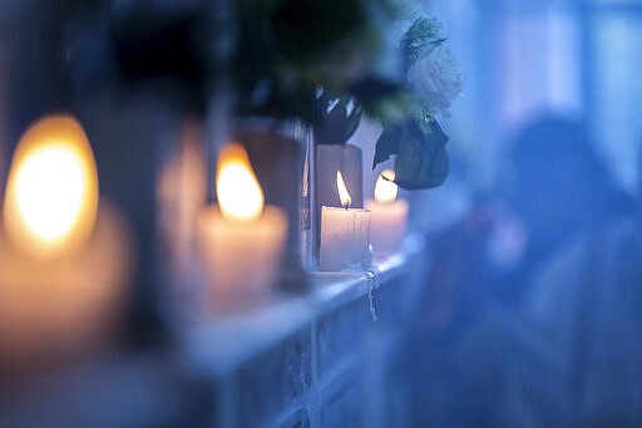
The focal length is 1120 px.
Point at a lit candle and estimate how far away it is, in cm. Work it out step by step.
Pixel: (240, 234)
Edge pixels: (237, 144), (242, 300)
Size in pixels = √((242 − 237)² + (300 − 144)²) = 156 px
Physical size ≈ 10.2 cm
Depth = focal length × physical size ÷ size in pixels = 1120 × 10.2 ÷ 156 = 73.2 cm
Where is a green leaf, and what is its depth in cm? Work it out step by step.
Pixel: (421, 157)
Edge pixels: (416, 188), (430, 121)
Size in pixels = √((430 − 416)² + (188 − 121)²) = 68 px
Physical size ≈ 6.4 cm
Depth = focal length × physical size ÷ size in pixels = 1120 × 6.4 ÷ 68 = 105.4 cm
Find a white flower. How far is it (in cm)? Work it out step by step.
Pixel: (435, 79)
Edge pixels: (434, 45), (436, 113)
Size in pixels = √((436 − 434)² + (113 − 45)²) = 68 px
Physical size ≈ 6.1 cm
Depth = focal length × physical size ÷ size in pixels = 1120 × 6.1 ÷ 68 = 100.5 cm
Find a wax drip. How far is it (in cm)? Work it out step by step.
Pixel: (370, 293)
Edge pixels: (371, 270), (373, 320)
Size in pixels = √((373 − 371)² + (320 − 270)²) = 50 px
Physical size ≈ 4.5 cm
Depth = focal length × physical size ÷ size in pixels = 1120 × 4.5 ÷ 50 = 100.8 cm
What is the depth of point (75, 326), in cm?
64.8
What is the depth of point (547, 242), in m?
1.250
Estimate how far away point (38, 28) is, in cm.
68.4
